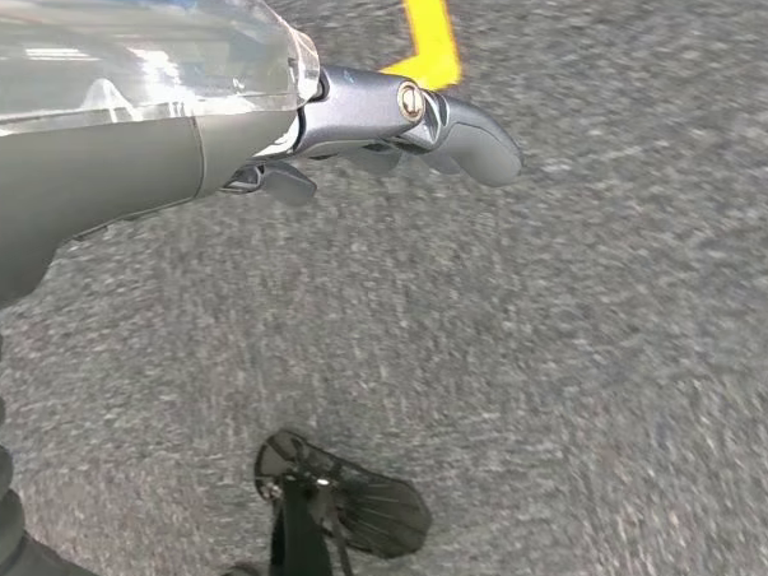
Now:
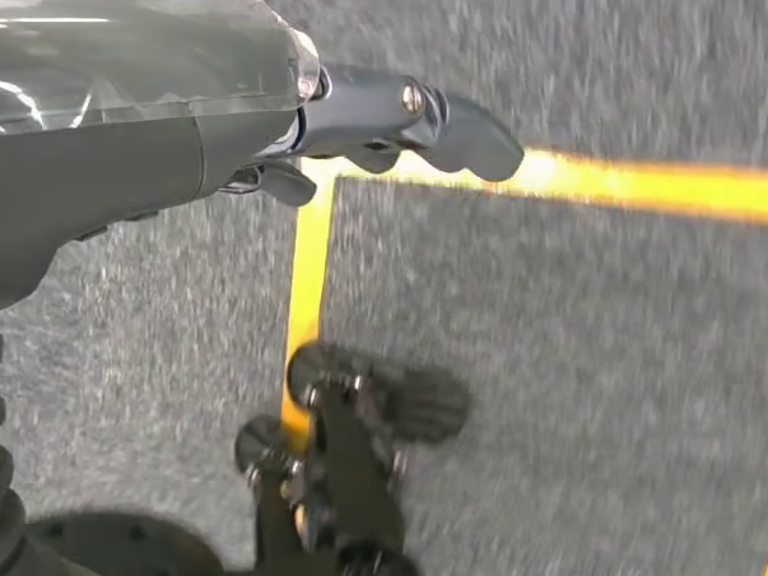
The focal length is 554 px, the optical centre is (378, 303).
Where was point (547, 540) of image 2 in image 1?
out of view
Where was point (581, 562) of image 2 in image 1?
out of view
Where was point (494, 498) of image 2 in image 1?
out of view
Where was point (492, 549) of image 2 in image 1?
out of view
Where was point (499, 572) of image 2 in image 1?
out of view
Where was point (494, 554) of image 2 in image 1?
out of view
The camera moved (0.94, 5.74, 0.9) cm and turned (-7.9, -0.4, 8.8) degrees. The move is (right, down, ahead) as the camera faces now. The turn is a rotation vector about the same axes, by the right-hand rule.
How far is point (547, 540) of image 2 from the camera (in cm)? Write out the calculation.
Same point in image 1: out of view, so can't triangulate
Estimated depth: about 41.0 cm
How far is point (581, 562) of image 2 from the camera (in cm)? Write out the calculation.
Same point in image 1: out of view, so can't triangulate
Estimated depth: about 40.6 cm
